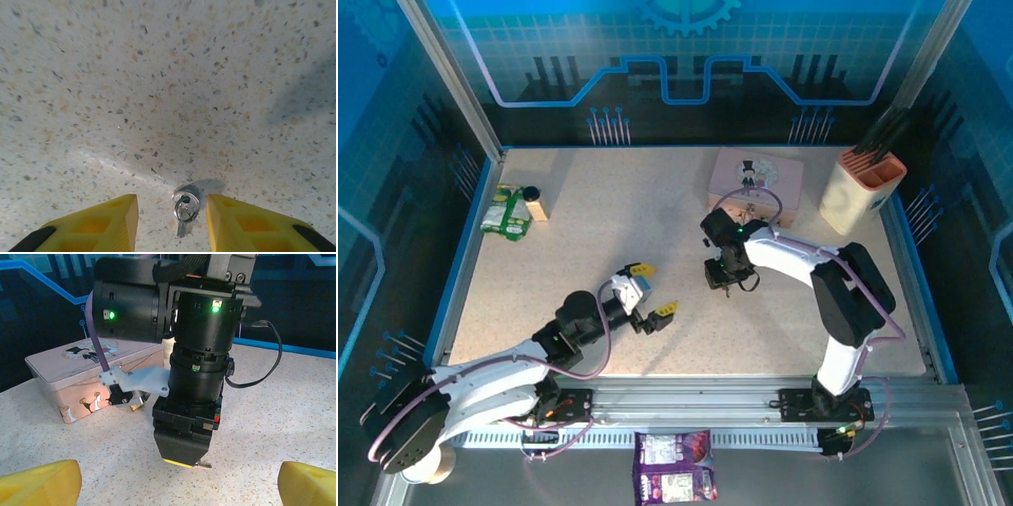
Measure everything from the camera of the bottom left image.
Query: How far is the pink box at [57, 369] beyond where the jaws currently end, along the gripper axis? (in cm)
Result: Looks like 31.2 cm.
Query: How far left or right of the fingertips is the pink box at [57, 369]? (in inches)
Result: Estimate: 8.6 in left.
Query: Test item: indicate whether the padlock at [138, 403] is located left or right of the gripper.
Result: Left!
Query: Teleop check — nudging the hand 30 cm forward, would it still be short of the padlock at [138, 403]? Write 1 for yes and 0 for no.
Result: 0
